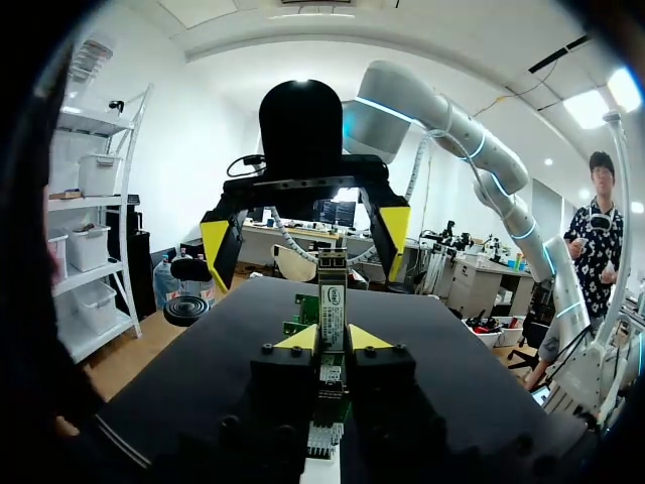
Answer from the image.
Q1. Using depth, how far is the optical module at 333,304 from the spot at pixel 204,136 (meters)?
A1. 2.893m or so.

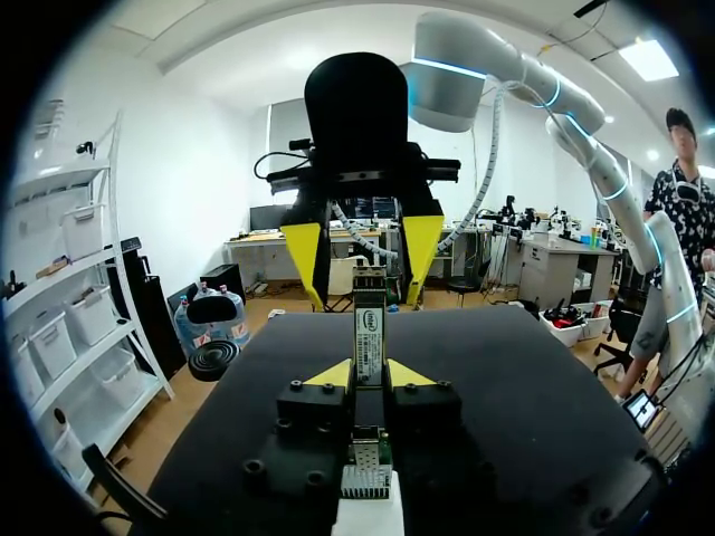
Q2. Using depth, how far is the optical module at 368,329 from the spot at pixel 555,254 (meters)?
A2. 1.934m or so.

